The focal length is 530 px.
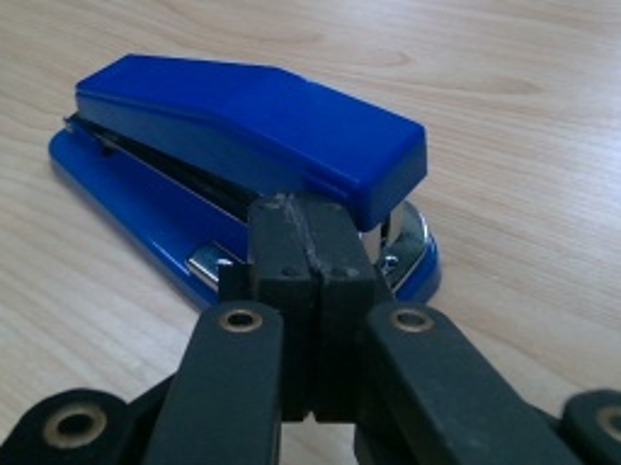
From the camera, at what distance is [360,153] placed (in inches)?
3.55

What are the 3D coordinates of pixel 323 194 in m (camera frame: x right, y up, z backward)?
(0.002, 0.006, -0.091)

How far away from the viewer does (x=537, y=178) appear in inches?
6.91

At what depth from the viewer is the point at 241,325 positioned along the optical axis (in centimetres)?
7.1

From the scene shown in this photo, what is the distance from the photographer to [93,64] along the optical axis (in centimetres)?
23.0

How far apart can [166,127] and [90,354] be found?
65 mm

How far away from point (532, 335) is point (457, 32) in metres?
0.147

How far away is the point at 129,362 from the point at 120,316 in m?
0.015

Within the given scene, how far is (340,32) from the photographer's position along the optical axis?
0.238 m

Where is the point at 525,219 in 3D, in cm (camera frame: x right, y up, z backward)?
(6.3, 0.4, -16.5)

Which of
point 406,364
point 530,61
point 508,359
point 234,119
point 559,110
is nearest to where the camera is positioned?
point 406,364

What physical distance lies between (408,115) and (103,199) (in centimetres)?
11.3

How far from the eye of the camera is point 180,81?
0.127m

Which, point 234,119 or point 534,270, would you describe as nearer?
point 234,119

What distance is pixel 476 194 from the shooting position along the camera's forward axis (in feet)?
0.562

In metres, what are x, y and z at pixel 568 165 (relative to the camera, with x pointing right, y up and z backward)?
(0.082, 0.022, -0.179)

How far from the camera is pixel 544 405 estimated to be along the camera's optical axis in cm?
12.8

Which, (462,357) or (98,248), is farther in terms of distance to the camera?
(98,248)

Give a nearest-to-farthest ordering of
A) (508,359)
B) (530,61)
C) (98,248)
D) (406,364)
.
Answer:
1. (406,364)
2. (508,359)
3. (98,248)
4. (530,61)

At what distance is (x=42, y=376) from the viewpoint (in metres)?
0.132

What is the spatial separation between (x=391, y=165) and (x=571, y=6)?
205mm

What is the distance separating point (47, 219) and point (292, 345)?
0.416ft

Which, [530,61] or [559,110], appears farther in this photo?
[530,61]
